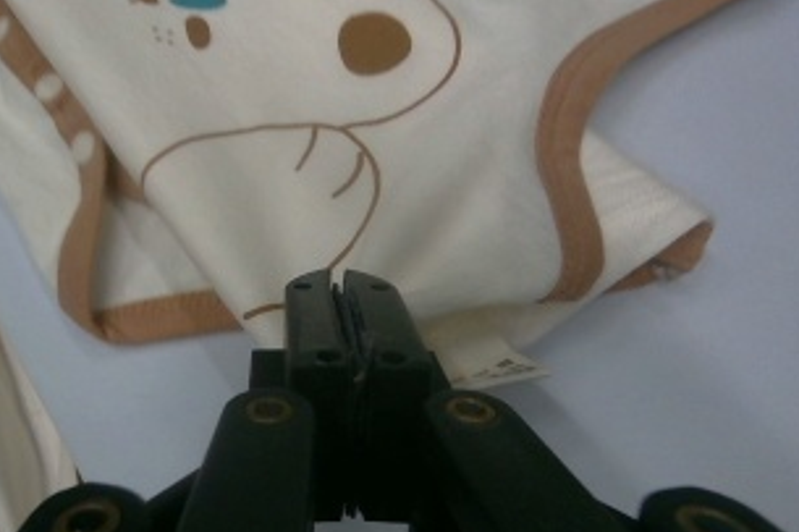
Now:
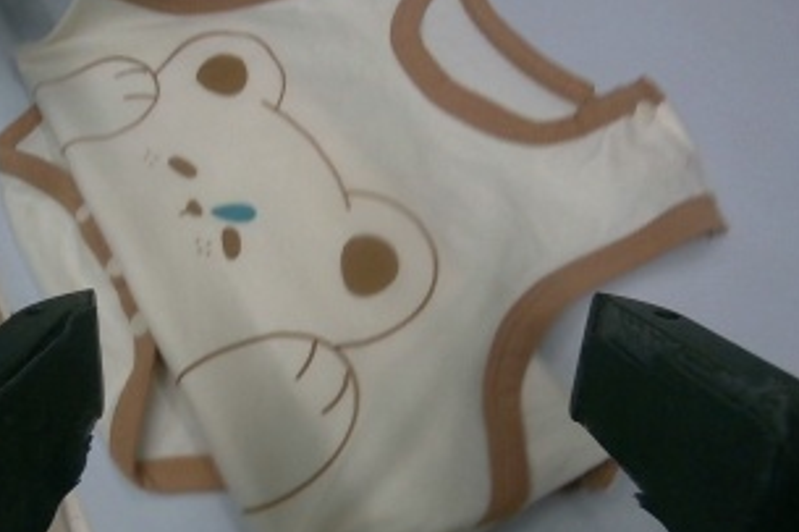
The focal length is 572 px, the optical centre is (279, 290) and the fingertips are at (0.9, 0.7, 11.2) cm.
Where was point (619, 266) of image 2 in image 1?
[685, 15]
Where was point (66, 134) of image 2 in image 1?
out of view
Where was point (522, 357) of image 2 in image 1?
[580, 118]
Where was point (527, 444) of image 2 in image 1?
[596, 212]
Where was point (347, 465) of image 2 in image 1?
[370, 245]
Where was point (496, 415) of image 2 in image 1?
[556, 176]
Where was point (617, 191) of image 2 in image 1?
out of view
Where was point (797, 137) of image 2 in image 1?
out of view
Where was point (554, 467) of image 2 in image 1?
[632, 239]
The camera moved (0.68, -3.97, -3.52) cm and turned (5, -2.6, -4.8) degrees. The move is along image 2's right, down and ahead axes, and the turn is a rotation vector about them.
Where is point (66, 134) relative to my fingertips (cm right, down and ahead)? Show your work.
In image 1: out of view, so can't triangulate
Depth ≈ 23.7 cm
Right of the camera = (x − centre x) × depth ÷ focal length = (66 − 279) × 23.7 ÷ 572 = -8.8 cm
Down from the camera = (y − centre y) × depth ÷ focal length = (134 − 290) × 23.7 ÷ 572 = -6.5 cm
Offset = (right, down, depth) − fingertips = (-8.8, -6.5, 23.7) − (0.9, 0.7, 11.2) = (-9.7, -7.2, 12.5) cm
If I closed now, would that point be between the fingertips? no
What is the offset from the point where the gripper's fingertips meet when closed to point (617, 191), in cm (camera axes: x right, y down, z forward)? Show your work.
In image 1: out of view, so can't triangulate
Depth ≈ 20.8 cm
Right of the camera = (x − centre x) × depth ÷ focal length = (617 − 279) × 20.8 ÷ 572 = 12.3 cm
Down from the camera = (y − centre y) × depth ÷ focal length = (191 − 290) × 20.8 ÷ 572 = -3.6 cm
Offset = (right, down, depth) − fingertips = (12.3, -3.6, 20.8) − (0.9, 0.7, 11.2) = (11.4, -4.3, 9.6) cm
If I closed now, would that point be between the fingertips? no
